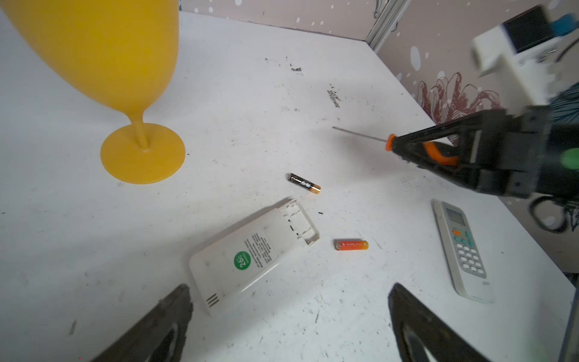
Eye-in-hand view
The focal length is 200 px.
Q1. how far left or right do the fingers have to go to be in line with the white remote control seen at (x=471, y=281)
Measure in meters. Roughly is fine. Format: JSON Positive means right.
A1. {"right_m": 0.25}

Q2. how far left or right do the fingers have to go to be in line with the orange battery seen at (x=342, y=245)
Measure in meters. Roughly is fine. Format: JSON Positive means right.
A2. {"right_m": 0.07}

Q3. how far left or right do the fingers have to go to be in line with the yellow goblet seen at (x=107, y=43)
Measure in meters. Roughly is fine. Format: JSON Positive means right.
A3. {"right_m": -0.09}

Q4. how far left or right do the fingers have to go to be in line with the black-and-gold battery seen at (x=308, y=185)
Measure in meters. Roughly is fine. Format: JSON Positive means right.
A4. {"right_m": 0.03}

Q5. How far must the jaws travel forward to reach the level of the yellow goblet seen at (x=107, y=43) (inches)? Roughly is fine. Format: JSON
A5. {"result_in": 2}

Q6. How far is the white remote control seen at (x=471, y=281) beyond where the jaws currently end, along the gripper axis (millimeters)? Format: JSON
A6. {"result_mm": 120}

